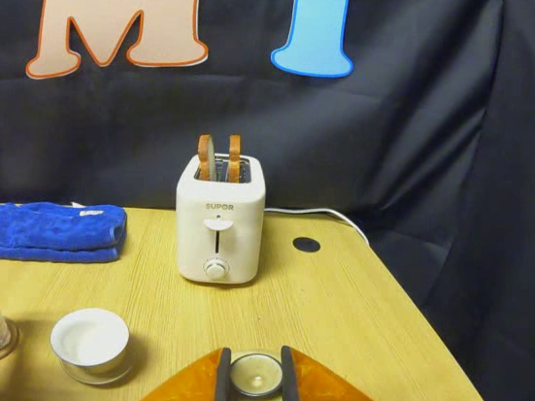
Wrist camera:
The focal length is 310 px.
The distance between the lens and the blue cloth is 0.47 meters.
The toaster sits 0.41 meters from the camera.
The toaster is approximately 0.12 meters in width.
